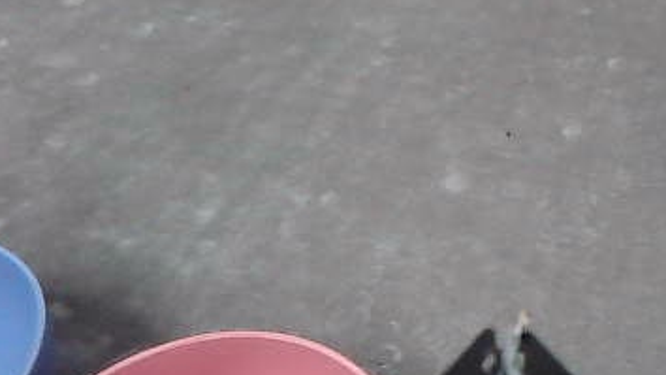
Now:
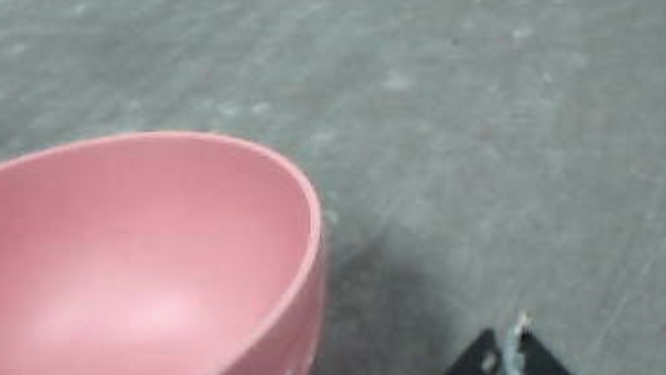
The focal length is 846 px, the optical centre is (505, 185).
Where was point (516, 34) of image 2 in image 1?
[566, 133]
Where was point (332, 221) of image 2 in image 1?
[395, 358]
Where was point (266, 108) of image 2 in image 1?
[333, 199]
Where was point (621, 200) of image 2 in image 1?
[652, 370]
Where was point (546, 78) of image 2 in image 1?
[592, 198]
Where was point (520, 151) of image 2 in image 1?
[565, 293]
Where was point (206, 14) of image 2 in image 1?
[271, 57]
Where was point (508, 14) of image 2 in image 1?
[560, 102]
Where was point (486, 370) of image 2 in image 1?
on the gripper
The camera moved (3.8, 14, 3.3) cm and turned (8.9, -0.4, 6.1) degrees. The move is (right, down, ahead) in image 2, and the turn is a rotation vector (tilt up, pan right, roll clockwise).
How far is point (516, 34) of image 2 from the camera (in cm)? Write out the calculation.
In image 1: (566, 133)
Lens distortion: small
With the camera's turn undone = (566, 133) rotated by (-8.9, 0.4, -6.1) degrees = (573, 258)
Disparity in y = 258 - 34 = 224 px
Pixels from centre = 258 - 185 = 73 px
Depth = (focal length · move down - pixels from centre · move ahead) / disparity = (846 · 14 - 73 · 3.3) / 224 = (11844 - 240.9) / 224 = 11603.1 / 224 = 51.8 cm
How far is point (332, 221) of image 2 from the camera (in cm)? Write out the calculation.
In image 1: (395, 358)
Lens distortion: small
With the camera's turn undone = (395, 358) rotated by (-8.9, 0.4, -6.1) degrees = (423, 511)
Disparity in y = 511 - 221 = 290 px
Pixels from centre = 511 - 185 = 326 px
Depth = (focal length · move down - pixels from centre · move ahead) / disparity = (846 · 14 - 326 · 3.3) / 290 = (11844 - 1075.8) / 290 = 10768.2 / 290 = 37.1 cm
